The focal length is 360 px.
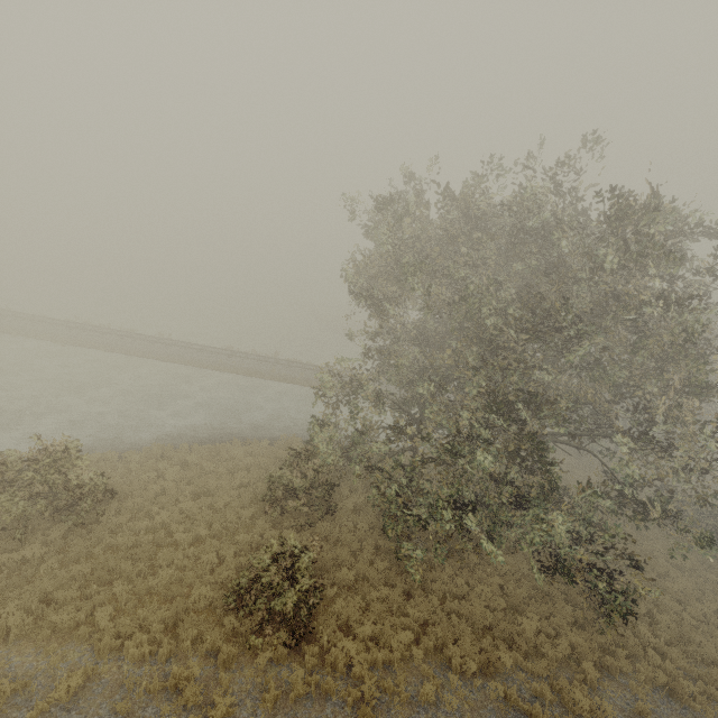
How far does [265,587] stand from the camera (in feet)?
34.1

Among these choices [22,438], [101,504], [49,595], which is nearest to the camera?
[49,595]

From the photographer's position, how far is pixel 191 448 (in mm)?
19469

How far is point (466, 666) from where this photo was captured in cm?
1055

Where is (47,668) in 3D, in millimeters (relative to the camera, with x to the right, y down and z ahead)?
(-7547, 7493, 8703)

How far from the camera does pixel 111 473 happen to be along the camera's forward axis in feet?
51.3

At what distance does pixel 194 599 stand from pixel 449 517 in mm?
8455

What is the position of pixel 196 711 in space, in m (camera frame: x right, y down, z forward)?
(-3.83, 8.33, 8.48)

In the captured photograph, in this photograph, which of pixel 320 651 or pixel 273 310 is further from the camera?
pixel 273 310

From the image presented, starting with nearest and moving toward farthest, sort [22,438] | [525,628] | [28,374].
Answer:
[525,628], [22,438], [28,374]

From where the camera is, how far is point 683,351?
33.2ft

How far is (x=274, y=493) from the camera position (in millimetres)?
14547

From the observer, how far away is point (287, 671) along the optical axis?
9.62 meters

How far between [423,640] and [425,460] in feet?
17.9

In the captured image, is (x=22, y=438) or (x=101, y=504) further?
(x=22, y=438)

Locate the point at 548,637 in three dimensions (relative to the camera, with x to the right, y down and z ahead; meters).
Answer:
(6.66, 9.83, 12.66)

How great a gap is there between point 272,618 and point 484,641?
6.89 metres

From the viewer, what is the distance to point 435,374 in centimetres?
1587

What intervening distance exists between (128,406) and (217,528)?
524 inches

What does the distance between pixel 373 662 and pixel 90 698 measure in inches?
275

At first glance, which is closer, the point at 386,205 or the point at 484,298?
the point at 484,298
